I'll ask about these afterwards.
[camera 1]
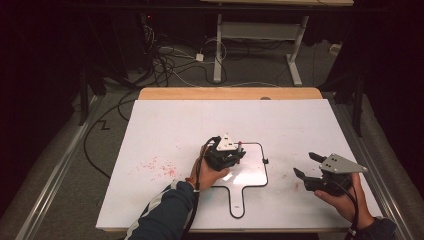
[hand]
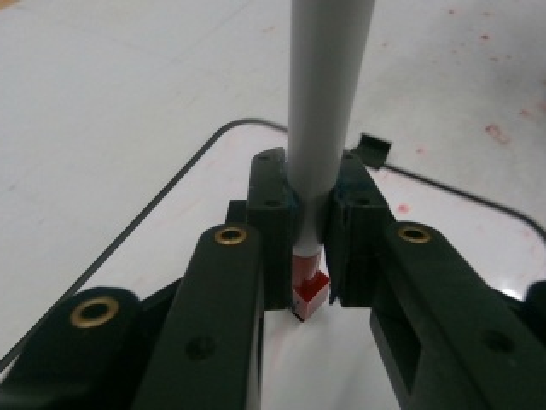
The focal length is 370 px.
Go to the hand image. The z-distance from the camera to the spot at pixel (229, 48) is 24.7cm.
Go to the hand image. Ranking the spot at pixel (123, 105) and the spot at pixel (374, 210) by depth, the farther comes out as the spot at pixel (123, 105).
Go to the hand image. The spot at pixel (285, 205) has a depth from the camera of 8.0cm.
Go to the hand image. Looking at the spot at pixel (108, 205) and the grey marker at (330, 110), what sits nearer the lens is the grey marker at (330, 110).
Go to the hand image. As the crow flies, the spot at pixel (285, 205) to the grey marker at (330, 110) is 2.2cm.
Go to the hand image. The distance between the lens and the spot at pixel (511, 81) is 22.5cm.
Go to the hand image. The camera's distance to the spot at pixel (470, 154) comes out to 18.6cm.
